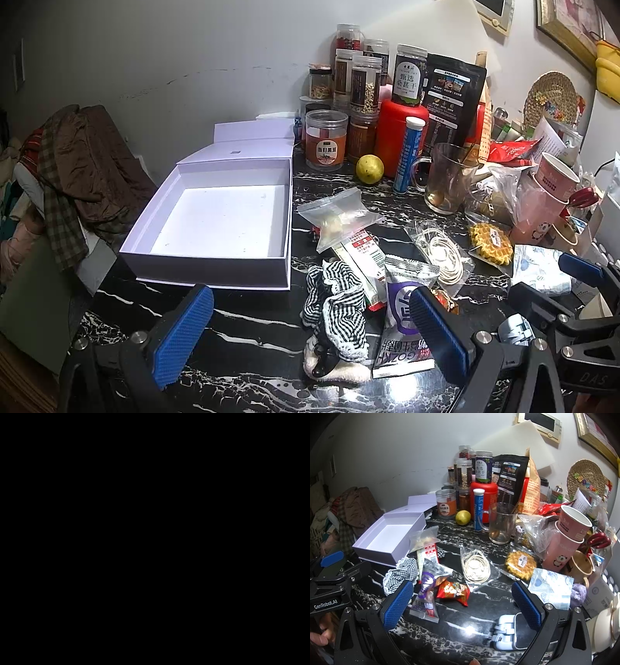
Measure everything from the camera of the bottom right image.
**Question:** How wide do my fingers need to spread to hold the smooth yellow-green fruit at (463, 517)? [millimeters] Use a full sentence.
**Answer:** Side to side, the width of the smooth yellow-green fruit at (463, 517) is about 57 mm.

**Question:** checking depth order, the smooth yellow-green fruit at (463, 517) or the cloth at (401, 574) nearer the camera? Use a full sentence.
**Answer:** Of the smooth yellow-green fruit at (463, 517) and the cloth at (401, 574), the camera is closer to the cloth.

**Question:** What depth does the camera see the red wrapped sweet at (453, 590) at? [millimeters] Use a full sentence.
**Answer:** Along the camera's viewing axis, the red wrapped sweet at (453, 590) is 220 mm out.

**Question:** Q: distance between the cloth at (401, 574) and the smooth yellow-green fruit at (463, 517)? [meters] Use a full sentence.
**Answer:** The straight-line distance between the cloth at (401, 574) and the smooth yellow-green fruit at (463, 517) is 0.284 m.

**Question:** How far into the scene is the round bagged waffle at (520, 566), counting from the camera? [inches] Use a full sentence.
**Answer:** The round bagged waffle at (520, 566) sits 10.3 in from the camera.

